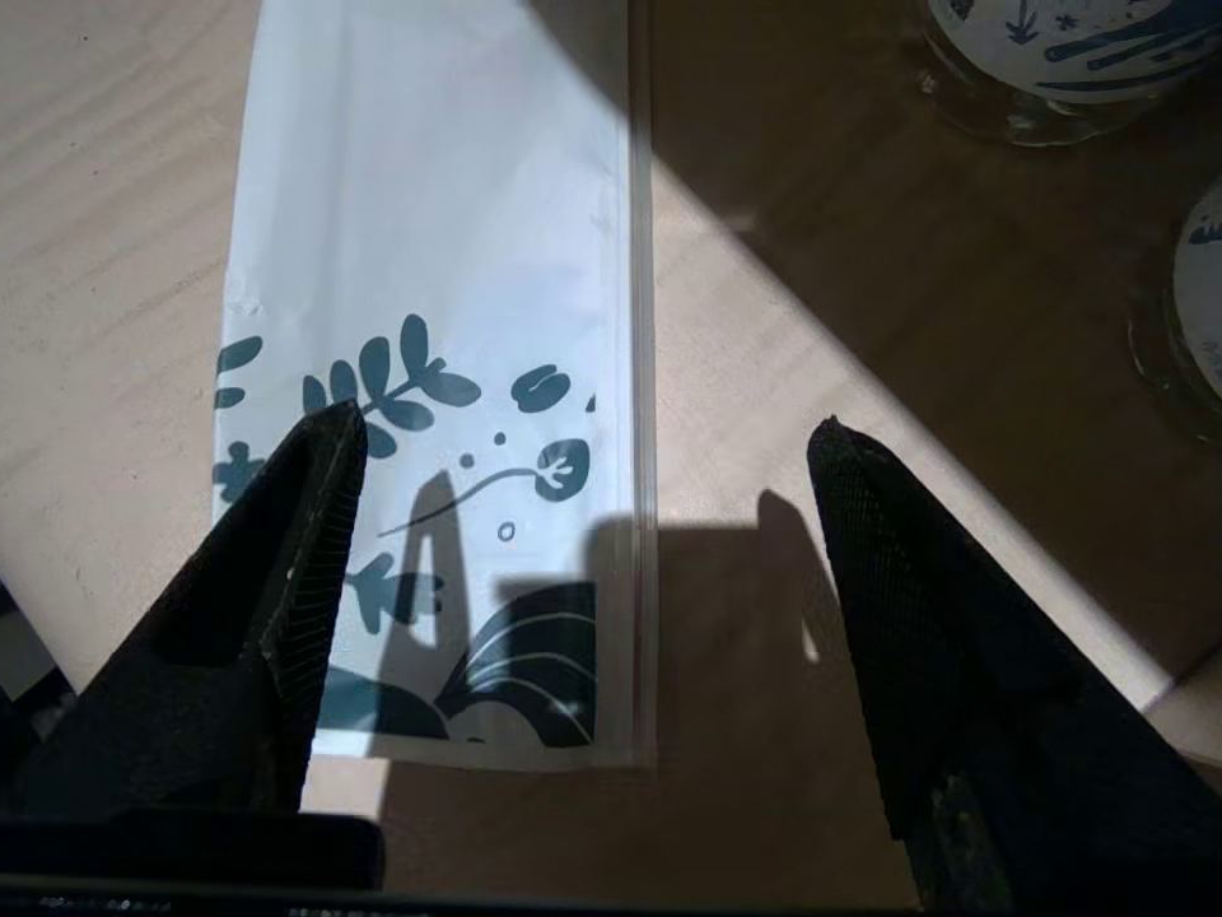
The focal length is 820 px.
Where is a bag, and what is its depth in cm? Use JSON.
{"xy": [442, 254], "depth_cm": 20.7}
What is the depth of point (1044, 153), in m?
0.190
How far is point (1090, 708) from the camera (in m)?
0.074
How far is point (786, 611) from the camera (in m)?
0.177
